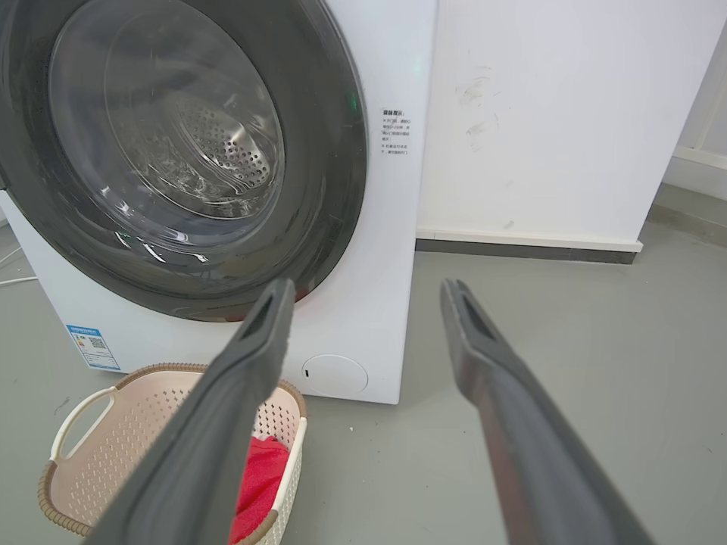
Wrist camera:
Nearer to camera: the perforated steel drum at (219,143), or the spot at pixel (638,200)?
perforated steel drum at (219,143)

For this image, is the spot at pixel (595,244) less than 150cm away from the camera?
yes

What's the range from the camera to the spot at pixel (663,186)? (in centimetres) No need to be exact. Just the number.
141

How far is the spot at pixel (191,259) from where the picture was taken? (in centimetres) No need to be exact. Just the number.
51

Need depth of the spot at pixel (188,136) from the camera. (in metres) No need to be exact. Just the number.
0.49

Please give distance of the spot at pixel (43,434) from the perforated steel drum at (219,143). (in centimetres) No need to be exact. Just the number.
61

